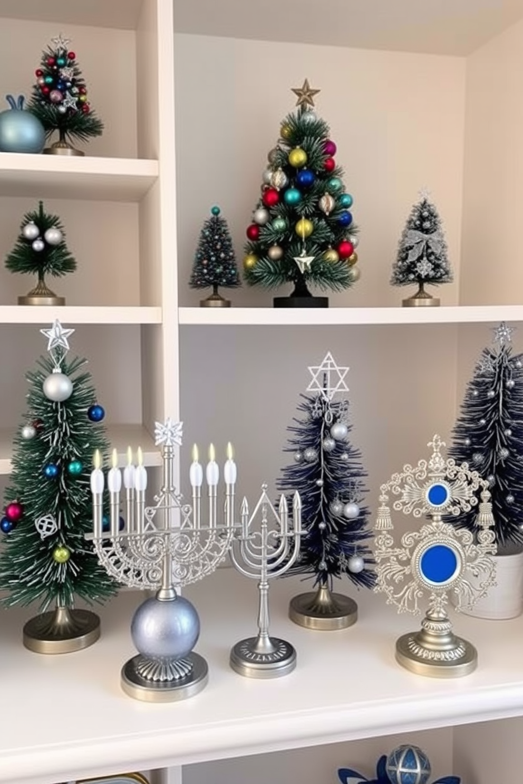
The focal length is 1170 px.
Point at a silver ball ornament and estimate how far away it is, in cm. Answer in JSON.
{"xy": [165, 628], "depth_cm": 122.6}
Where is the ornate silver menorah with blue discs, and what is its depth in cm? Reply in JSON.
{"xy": [436, 557], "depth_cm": 130.8}
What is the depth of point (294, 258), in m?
1.425
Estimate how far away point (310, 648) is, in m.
1.338
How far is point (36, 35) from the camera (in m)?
1.498
